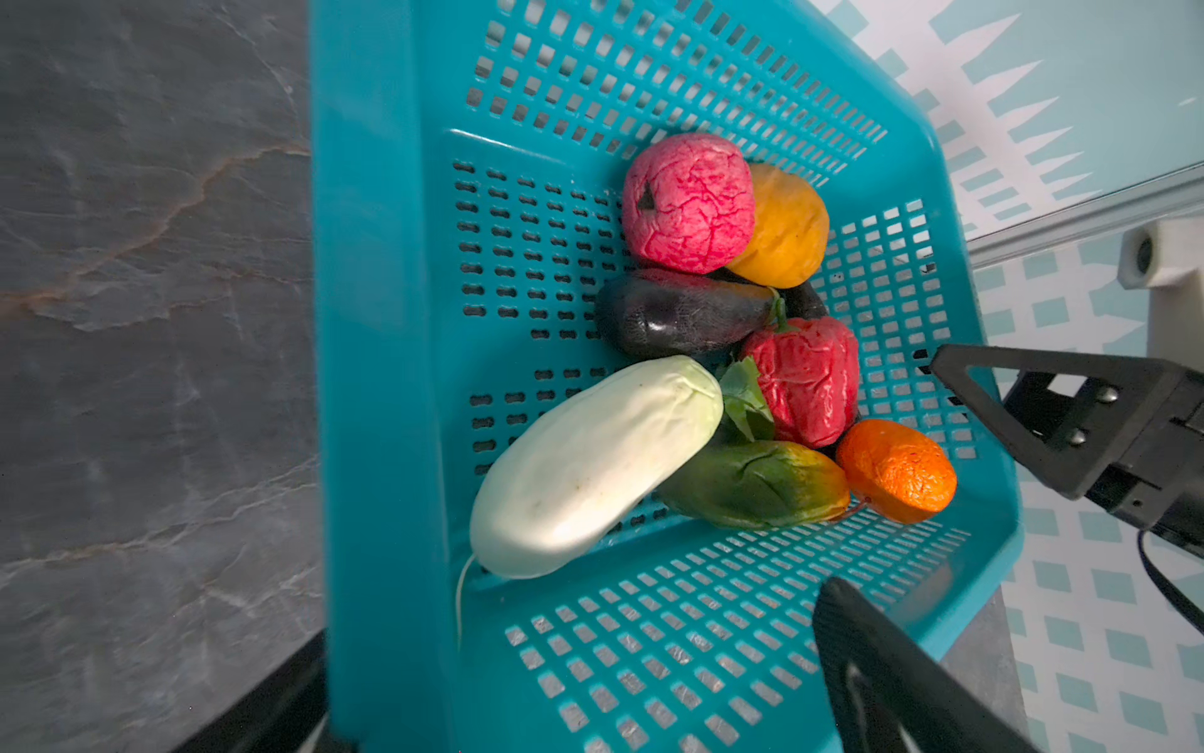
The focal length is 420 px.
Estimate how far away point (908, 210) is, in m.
0.290
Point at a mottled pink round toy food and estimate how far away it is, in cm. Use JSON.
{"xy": [687, 189], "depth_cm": 19.5}
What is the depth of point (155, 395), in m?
0.126
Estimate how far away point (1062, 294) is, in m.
0.522
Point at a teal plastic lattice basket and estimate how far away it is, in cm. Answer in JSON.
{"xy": [486, 108], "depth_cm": 18.5}
